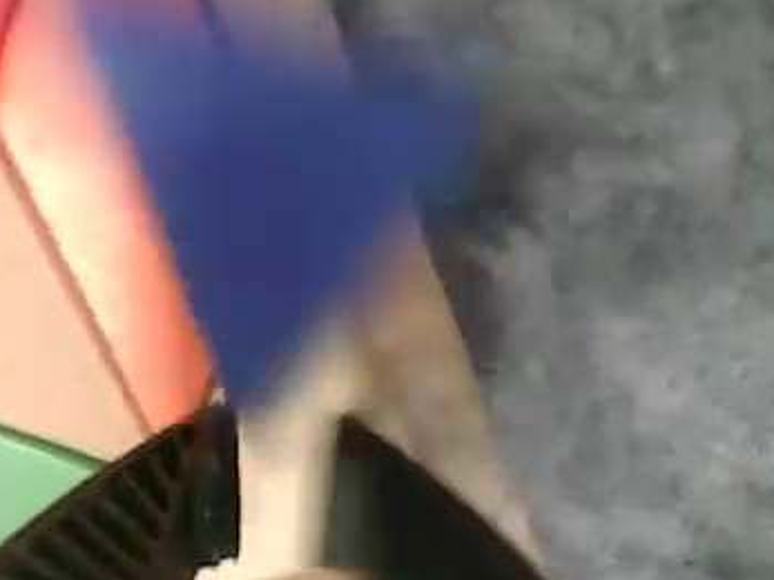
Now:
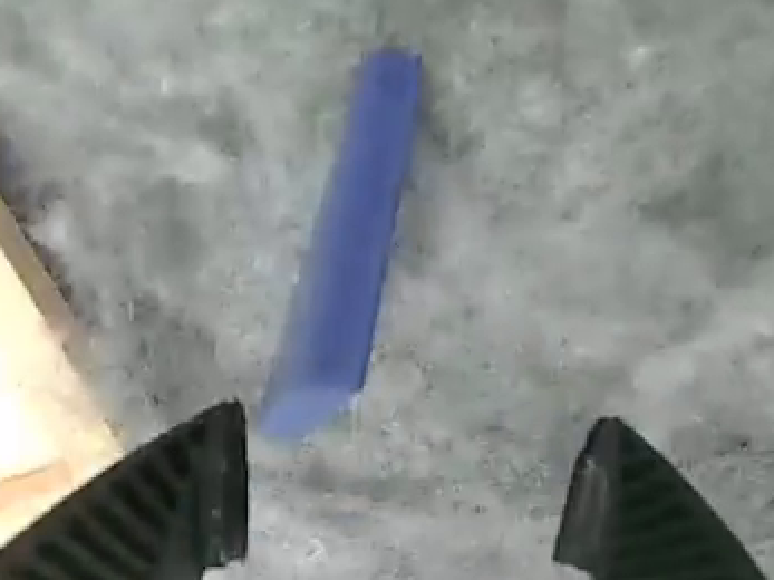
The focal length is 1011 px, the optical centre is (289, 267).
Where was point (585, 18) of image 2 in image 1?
out of view
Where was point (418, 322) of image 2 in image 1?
out of view
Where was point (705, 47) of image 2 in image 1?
out of view
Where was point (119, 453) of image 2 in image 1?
[520, 539]
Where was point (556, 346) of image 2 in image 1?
out of view
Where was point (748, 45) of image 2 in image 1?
out of view
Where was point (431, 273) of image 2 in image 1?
out of view
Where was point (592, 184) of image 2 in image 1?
out of view
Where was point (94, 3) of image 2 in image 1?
out of view
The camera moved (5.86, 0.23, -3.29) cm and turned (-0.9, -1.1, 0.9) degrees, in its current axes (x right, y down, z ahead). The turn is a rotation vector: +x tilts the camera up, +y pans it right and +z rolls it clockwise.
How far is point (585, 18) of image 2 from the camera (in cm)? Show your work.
In image 1: out of view, so can't triangulate
Depth by eye ≈ 13.5 cm
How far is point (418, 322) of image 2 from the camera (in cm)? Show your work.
In image 1: out of view, so can't triangulate
Depth by eye ≈ 15.8 cm
